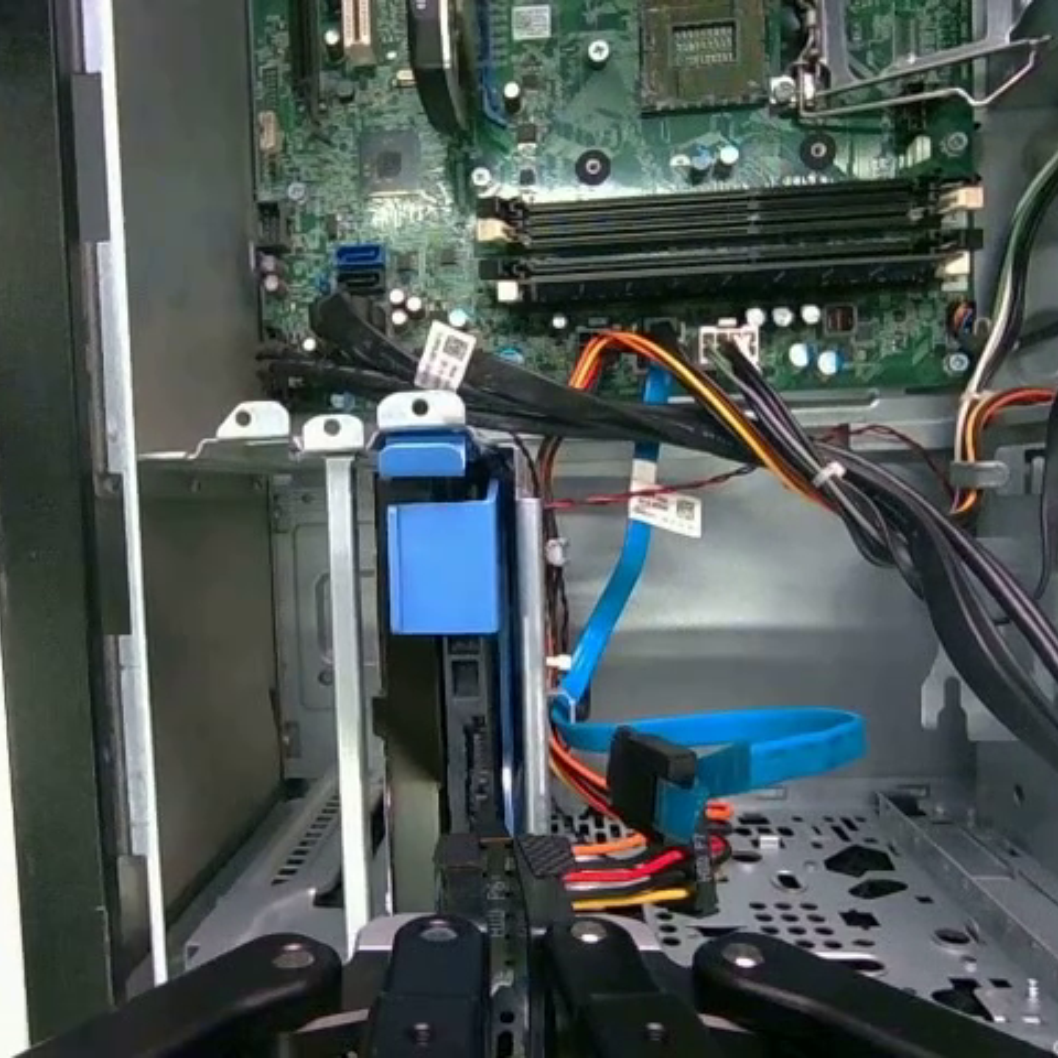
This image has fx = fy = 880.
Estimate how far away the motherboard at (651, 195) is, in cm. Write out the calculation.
True size ≈ 23.9 cm
Endpoints: (258, 195), (968, 195)
Size in pixels = 968 − 258 = 710 px
Distance from the camera = focal length × true size / size in pixels = 880 × 23.9 / 710 = 29.6 cm
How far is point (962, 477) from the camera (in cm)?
27.7
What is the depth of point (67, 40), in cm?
16.6
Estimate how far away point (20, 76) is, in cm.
16.3
